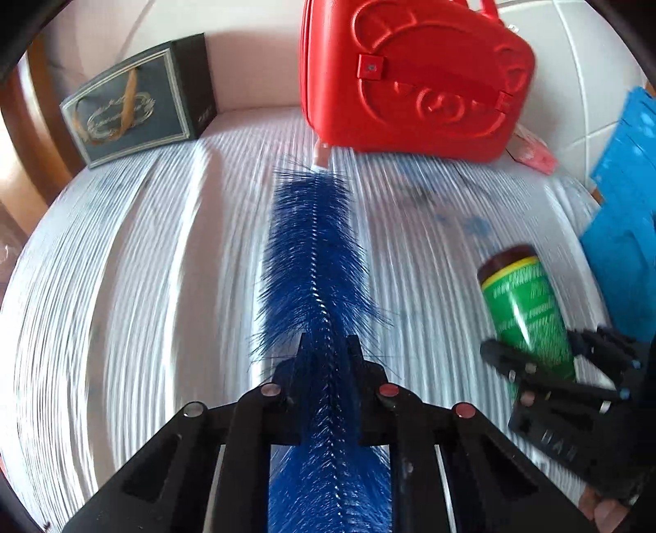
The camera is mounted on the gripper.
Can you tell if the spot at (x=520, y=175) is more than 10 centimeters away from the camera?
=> yes
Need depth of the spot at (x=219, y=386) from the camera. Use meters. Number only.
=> 0.150
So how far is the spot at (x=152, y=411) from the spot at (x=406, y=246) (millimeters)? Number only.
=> 251
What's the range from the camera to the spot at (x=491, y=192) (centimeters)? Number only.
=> 26.7
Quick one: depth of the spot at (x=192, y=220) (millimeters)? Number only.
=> 223
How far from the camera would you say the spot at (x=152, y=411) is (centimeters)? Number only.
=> 13.4
